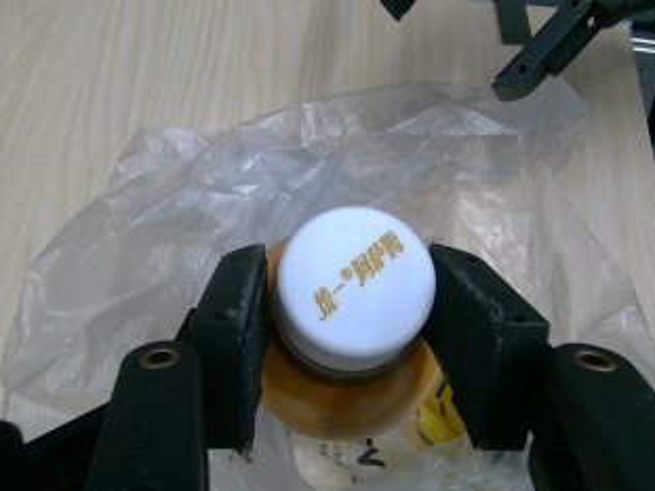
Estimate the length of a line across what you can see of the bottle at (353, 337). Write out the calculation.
Real size: about 5.3 cm
Edge pixels: (349, 438), (359, 206)
Size in pixels = sqrt((359 - 349)^2 + (438 - 206)^2) = 232 px
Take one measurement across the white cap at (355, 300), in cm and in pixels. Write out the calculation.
Real size: about 3.3 cm
Edge pixels: (355, 207), (355, 371)
Size in pixels = 371 - 207 = 164 px
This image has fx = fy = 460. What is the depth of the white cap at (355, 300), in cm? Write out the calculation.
Depth = focal length * real size / size in pixels = 460 * 3.3 / 164 = 9.3 cm
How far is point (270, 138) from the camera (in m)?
0.26
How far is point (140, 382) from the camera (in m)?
0.06
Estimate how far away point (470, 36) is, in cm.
32.2
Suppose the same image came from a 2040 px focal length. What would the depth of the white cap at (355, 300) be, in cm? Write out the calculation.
Depth = focal length * real size / size in pixels = 2040 * 3.3 / 164 = 41.0 cm
